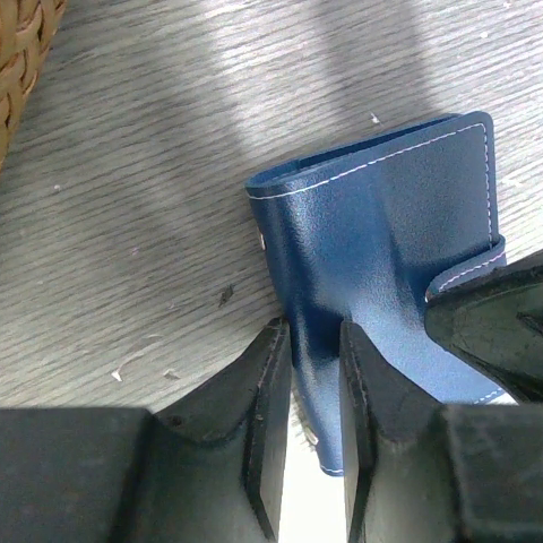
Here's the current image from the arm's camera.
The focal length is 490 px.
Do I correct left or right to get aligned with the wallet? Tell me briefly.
To line up with the wallet, the gripper must shift right.
